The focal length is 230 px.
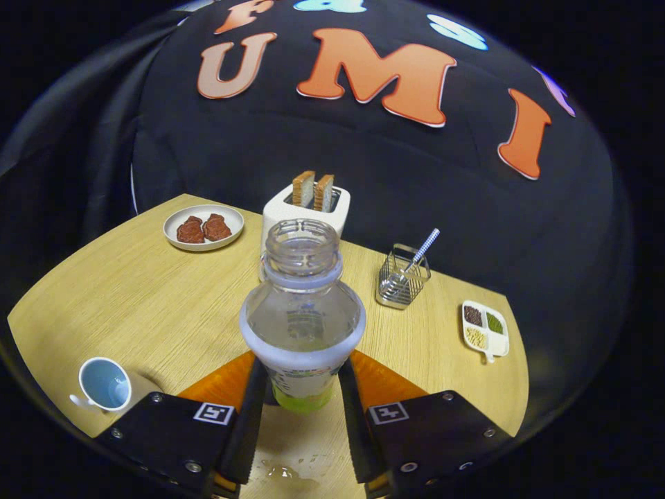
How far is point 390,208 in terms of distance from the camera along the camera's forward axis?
527mm

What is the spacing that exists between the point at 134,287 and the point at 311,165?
492 millimetres

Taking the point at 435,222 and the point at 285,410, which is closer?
the point at 285,410

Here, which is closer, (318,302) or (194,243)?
(318,302)

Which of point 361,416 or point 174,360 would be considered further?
point 174,360

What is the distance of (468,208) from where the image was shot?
0.47 m

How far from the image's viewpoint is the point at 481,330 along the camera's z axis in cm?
36.7

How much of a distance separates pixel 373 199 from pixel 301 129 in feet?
0.84

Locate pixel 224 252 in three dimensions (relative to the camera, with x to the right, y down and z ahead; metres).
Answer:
(-0.226, 0.006, 0.441)

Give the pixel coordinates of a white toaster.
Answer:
(309,205)

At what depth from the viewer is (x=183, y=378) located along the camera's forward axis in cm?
19.6

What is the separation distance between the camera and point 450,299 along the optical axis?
464 mm

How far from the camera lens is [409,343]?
33.8 centimetres

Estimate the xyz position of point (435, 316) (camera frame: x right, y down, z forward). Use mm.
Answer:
(211, 150, 407)

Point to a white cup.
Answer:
[102, 384]

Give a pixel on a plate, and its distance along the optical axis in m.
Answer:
[203, 226], 0.476 m

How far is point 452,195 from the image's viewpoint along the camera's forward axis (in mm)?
467

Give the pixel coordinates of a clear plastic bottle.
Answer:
(302, 311)

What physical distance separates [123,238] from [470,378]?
0.82m

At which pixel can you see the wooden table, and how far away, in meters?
(153, 305), 0.274 meters

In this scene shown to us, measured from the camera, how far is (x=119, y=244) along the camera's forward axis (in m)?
0.36

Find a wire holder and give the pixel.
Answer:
(402, 277)

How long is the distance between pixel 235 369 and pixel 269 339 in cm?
4.6
